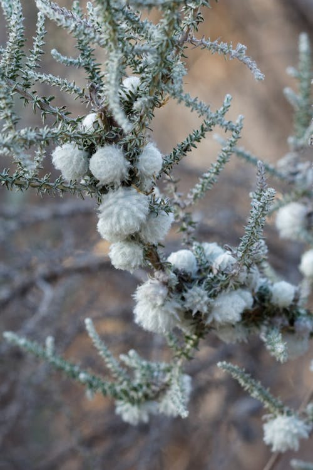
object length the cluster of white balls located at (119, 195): 3.9cm
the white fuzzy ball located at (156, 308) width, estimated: 1.2cm
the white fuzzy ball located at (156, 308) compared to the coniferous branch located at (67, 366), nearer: the white fuzzy ball
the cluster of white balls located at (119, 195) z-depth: 18.7cm
